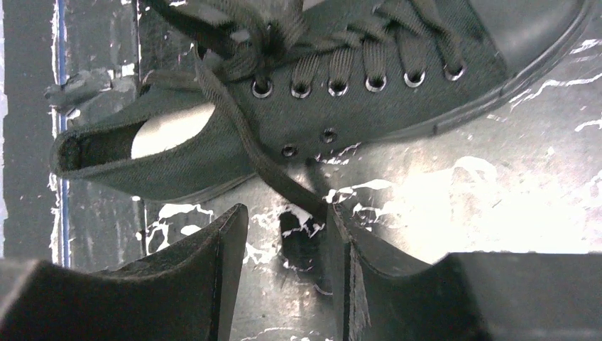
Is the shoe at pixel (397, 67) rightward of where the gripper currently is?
yes

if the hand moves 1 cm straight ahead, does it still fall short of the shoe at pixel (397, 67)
yes

